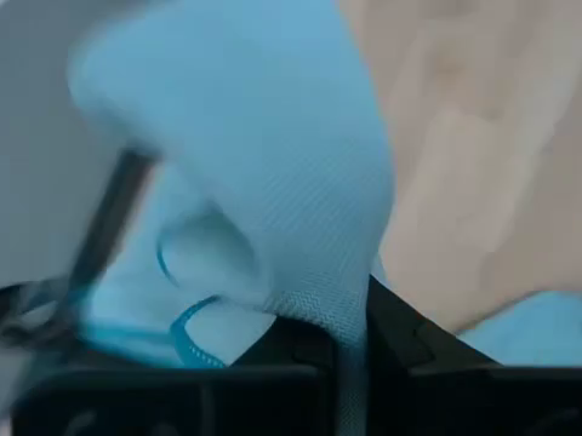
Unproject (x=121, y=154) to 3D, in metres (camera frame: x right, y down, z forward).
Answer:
(-0.142, -0.054, 0.335)

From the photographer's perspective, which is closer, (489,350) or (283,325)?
(283,325)

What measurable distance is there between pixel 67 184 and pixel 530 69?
1.334 ft

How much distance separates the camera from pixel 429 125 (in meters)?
0.330

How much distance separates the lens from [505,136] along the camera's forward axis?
329 mm

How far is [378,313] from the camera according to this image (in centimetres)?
7.8

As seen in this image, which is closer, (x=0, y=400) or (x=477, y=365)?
(x=477, y=365)

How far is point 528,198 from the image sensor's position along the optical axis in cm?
33.0

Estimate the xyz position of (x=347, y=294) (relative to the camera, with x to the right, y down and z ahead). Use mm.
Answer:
(13, 18, 89)

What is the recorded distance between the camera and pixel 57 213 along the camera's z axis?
1.106ft

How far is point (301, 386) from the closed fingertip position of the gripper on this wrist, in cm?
7.5

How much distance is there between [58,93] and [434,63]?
0.320m

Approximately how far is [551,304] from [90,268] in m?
0.389

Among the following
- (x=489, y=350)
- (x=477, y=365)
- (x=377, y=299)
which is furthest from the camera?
(x=489, y=350)

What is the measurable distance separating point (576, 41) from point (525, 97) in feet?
0.213

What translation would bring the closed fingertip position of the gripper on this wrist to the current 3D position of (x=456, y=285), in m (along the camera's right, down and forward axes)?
(0.129, 0.038, 0.223)

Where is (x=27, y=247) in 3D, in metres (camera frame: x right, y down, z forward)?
(-0.224, 0.025, 0.339)

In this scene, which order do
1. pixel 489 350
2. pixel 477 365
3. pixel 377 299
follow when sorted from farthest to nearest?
pixel 489 350 > pixel 377 299 > pixel 477 365

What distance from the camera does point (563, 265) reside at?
33.0cm

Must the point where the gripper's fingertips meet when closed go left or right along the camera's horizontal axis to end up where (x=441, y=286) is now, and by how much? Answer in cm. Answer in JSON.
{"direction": "right", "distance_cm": 11.6}

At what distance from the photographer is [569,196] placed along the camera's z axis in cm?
32.9

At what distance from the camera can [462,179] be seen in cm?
33.0

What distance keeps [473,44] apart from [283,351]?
351 millimetres

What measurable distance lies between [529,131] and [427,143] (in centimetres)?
8.9

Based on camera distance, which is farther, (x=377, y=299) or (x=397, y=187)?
(x=397, y=187)

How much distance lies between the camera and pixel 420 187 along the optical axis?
1.086 ft

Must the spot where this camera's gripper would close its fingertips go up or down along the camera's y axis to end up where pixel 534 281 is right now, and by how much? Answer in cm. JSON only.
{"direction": "down", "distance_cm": 3.5}
